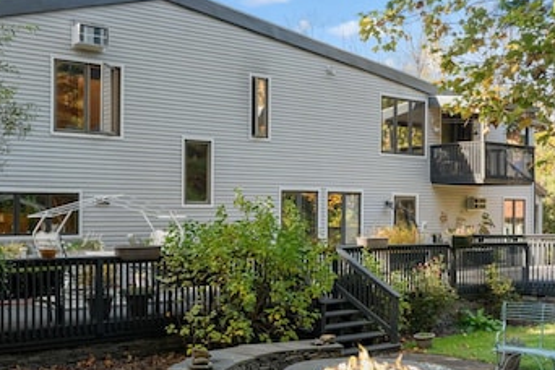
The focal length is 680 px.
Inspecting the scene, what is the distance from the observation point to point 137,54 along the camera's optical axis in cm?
1491

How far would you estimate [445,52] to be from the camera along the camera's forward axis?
20.9ft

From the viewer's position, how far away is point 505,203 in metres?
22.2

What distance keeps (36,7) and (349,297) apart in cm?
837

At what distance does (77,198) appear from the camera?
14175 mm

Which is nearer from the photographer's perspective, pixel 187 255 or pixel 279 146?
pixel 187 255

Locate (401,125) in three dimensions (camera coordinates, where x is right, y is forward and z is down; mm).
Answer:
(3710, 20144, -1768)

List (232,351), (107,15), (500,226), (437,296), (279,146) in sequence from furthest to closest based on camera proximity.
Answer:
1. (500,226)
2. (279,146)
3. (107,15)
4. (437,296)
5. (232,351)

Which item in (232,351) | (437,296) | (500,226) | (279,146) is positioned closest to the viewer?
(232,351)

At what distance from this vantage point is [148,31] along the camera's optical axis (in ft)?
49.5

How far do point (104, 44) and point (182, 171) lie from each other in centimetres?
325

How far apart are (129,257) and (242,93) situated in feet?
25.5

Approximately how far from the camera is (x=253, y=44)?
665 inches

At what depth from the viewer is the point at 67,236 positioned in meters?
13.8

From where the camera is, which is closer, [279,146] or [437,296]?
[437,296]

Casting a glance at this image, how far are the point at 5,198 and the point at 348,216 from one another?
9065mm

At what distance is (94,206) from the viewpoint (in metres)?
14.2

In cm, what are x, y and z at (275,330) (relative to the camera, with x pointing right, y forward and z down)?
(-3, 980, 211)

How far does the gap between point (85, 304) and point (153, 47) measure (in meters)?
7.52

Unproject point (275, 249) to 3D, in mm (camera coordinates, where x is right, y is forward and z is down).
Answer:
(-33, 9556, 908)

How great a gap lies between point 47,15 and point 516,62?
11008 mm

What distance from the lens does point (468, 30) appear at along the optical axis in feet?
19.8

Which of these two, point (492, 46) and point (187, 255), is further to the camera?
point (187, 255)
